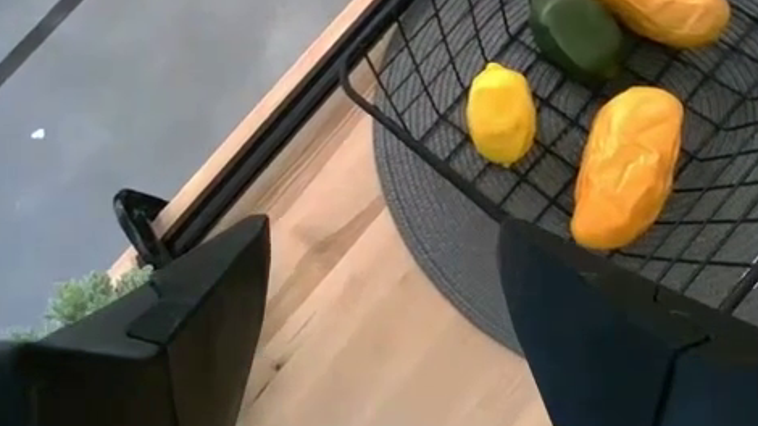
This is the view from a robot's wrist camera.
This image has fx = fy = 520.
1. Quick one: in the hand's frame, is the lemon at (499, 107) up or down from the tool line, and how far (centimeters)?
It's 3.6 cm down.
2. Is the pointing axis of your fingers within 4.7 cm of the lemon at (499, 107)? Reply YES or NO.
NO
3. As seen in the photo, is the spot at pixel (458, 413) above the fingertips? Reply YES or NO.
NO.
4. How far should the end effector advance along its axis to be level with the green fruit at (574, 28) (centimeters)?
Roughly 27.1 cm.
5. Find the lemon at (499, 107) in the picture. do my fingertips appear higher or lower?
The fingertips are lower in the picture.
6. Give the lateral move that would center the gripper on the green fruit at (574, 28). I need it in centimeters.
Approximately 14.6 cm right.
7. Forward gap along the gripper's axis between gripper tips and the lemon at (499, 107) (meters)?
0.243 m along the approach axis.
